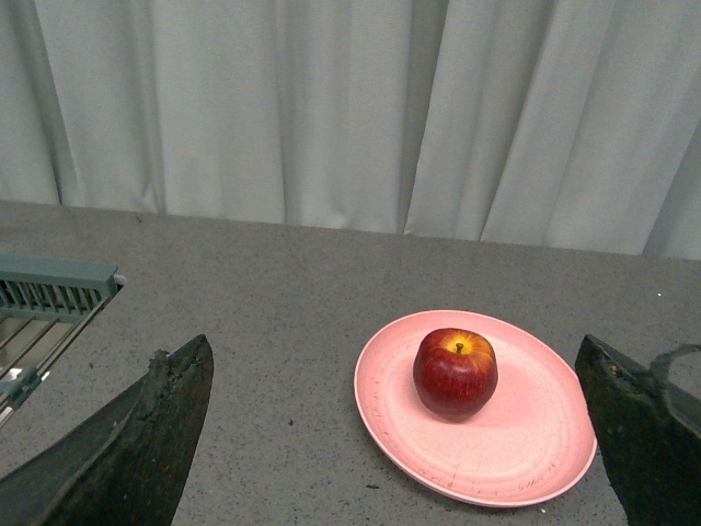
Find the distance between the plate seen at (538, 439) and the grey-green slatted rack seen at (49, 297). around 657mm
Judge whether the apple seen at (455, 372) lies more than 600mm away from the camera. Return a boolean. false
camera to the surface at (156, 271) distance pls around 618mm
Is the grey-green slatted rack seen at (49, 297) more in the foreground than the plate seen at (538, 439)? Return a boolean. false
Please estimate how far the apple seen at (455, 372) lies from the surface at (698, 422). around 313mm
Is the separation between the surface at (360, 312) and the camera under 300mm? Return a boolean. false
